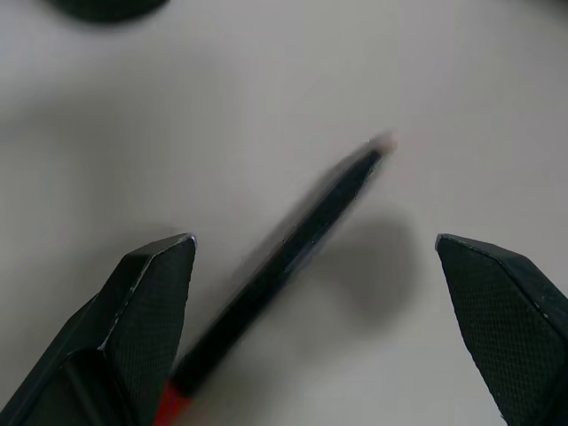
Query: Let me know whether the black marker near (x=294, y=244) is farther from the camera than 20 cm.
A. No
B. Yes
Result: A
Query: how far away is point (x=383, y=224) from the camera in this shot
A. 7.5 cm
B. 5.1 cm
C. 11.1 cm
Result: C
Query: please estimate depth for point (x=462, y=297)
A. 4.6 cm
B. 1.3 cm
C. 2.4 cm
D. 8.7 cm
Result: D
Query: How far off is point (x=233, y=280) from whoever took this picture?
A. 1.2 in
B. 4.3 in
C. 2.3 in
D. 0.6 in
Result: B
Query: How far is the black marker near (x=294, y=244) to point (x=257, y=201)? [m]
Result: 0.018 m
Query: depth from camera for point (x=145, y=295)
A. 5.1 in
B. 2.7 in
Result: B
